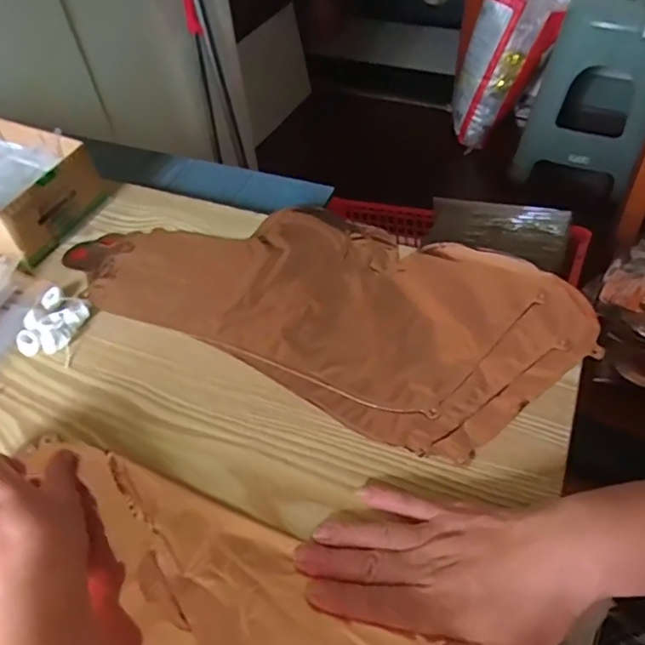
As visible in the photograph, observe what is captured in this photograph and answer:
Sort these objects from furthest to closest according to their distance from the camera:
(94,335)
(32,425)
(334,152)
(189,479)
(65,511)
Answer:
(334,152)
(94,335)
(32,425)
(189,479)
(65,511)

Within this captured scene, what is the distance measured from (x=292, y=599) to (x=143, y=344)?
0.826 feet

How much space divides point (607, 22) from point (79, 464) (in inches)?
73.23

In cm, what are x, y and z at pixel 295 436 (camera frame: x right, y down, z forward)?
(-2.0, 8.6, 41.8)

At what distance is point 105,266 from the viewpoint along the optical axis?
0.553 meters

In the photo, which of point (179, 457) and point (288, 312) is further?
point (288, 312)

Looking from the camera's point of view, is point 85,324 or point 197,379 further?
point 85,324

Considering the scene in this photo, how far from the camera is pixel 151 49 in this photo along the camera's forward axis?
117.9cm

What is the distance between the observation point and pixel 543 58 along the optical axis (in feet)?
6.315

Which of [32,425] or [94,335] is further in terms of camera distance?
[94,335]

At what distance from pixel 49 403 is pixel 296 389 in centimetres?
20.4

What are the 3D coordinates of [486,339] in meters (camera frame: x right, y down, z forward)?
(0.136, 0.014, 0.459)

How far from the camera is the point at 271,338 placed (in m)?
0.479

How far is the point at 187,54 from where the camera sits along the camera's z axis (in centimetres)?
117.3

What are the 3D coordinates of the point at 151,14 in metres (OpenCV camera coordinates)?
(-0.346, -0.620, 1.114)

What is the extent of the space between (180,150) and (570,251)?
37.84 inches

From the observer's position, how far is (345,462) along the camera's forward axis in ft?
1.318

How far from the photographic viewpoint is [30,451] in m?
0.424

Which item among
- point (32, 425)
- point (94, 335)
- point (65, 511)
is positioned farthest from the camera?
point (94, 335)

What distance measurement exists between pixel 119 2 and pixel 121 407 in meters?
0.991

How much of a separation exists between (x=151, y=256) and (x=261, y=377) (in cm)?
20.2

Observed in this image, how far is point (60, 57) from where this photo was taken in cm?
95.9

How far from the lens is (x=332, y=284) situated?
1.624ft
